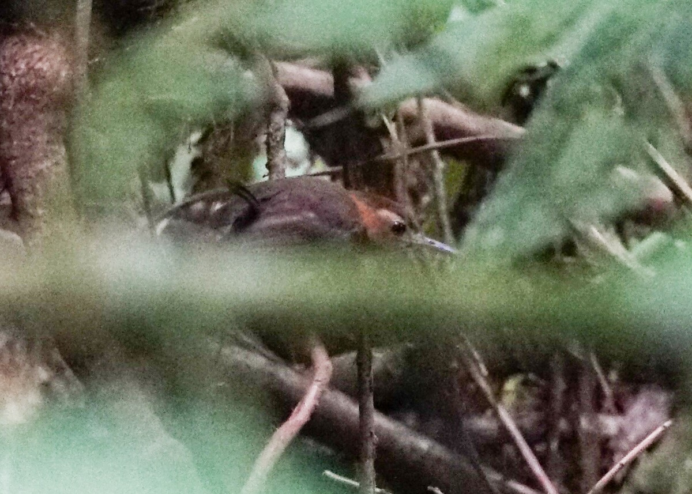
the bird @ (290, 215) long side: 17 centimeters
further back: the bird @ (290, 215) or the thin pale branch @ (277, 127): The thin pale branch
